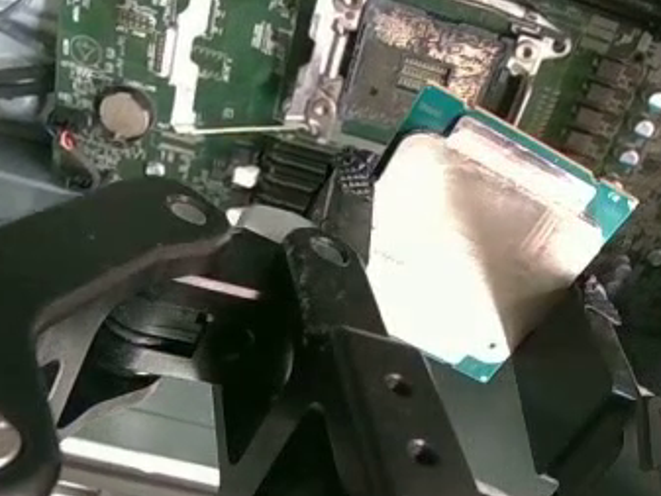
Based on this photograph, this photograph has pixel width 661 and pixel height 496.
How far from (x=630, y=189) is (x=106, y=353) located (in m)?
0.281

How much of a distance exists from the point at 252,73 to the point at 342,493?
267 mm

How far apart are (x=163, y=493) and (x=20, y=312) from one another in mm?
177

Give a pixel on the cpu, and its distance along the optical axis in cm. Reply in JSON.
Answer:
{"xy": [481, 236], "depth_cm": 14.1}

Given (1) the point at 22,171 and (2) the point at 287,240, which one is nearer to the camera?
(2) the point at 287,240

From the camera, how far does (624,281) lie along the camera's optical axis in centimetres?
35.2

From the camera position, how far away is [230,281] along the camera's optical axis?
107 mm

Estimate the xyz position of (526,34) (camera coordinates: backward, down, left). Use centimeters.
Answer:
(-30.0, -8.2, -7.6)

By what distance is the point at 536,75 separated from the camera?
310 mm

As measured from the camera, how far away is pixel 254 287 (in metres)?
0.109

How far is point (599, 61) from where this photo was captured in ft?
0.989

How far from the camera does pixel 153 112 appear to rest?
337 mm

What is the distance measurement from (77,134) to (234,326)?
25.9 centimetres

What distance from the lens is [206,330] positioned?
107 millimetres

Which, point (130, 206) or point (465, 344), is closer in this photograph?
point (130, 206)

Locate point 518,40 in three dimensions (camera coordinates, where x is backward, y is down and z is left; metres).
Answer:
(-0.299, -0.080, -0.072)

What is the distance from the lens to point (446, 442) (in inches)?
3.12

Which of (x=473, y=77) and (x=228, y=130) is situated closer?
(x=473, y=77)
